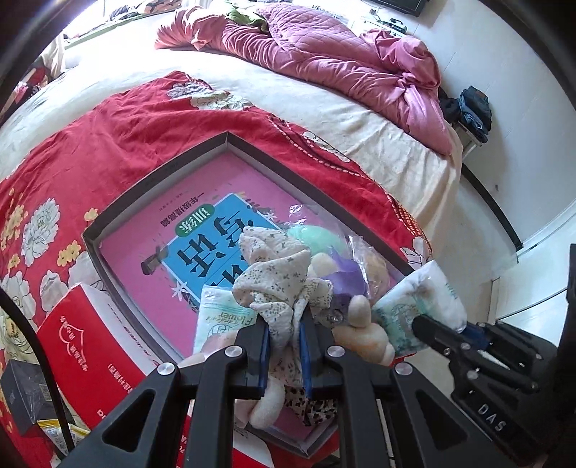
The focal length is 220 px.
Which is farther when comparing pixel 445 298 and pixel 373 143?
pixel 373 143

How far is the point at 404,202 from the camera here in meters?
0.326

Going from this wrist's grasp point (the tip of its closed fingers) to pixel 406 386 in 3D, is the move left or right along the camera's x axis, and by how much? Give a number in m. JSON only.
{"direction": "right", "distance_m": 0.041}

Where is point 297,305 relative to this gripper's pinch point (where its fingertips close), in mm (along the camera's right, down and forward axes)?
(6, -8, -23)

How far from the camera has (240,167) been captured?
0.880ft

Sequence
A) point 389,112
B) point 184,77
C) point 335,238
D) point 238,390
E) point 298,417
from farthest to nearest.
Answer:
1. point 389,112
2. point 184,77
3. point 335,238
4. point 298,417
5. point 238,390

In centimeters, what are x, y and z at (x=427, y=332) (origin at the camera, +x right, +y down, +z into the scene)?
(9.9, 5.6, 12.4)

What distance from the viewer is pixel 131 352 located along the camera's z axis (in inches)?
3.94

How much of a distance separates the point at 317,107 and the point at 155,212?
39.1cm

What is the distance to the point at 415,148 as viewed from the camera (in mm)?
430

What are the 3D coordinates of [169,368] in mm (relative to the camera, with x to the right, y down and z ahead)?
(-43, 43, 65)

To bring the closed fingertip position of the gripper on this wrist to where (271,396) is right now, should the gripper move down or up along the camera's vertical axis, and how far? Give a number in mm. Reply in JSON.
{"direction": "down", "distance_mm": 58}

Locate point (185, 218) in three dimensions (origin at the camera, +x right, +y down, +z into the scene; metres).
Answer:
(-0.109, -0.036, 0.222)

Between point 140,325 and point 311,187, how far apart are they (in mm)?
226

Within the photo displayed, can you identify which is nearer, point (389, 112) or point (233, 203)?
point (233, 203)

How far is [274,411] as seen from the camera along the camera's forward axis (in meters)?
0.115

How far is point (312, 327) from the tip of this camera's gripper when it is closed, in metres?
0.037

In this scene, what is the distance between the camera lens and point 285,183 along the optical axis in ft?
0.861

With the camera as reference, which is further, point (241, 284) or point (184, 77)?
point (184, 77)

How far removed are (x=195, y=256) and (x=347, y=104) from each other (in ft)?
1.655

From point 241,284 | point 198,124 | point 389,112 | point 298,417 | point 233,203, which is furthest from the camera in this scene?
point 389,112

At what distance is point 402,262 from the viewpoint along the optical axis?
0.750 feet

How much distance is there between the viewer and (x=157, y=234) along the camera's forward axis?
0.677ft

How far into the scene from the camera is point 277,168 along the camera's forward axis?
0.839 feet

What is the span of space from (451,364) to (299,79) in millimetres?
675

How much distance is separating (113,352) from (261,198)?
21.8 centimetres

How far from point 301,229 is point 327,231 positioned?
0.079 ft
